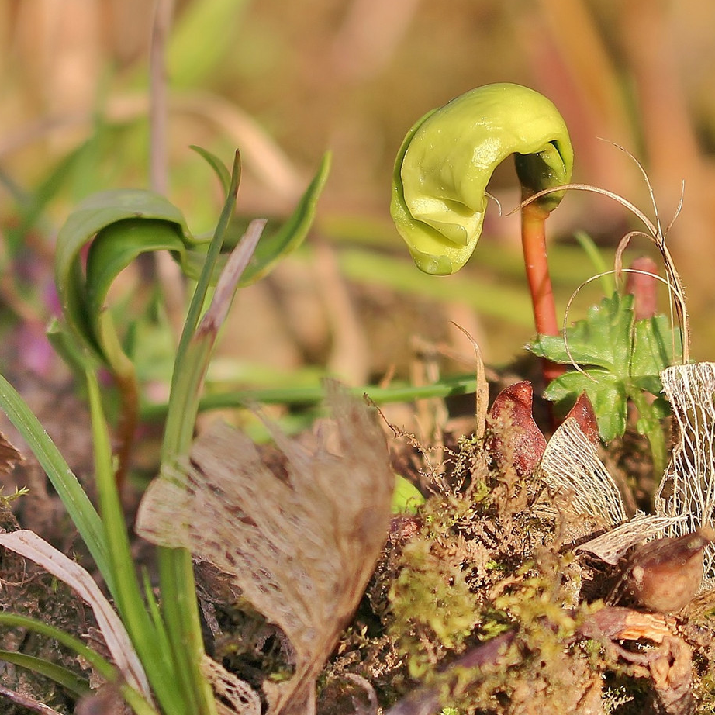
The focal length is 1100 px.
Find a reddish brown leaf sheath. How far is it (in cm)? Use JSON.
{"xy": [516, 429], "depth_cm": 14.3}
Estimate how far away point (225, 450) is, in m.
0.13
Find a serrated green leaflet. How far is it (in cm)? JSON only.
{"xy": [610, 360], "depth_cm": 14.9}
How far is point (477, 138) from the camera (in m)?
0.13
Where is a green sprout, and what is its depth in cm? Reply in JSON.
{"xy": [466, 173], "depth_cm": 12.8}
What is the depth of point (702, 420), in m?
0.15
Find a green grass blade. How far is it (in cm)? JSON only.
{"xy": [319, 394], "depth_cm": 17.8}
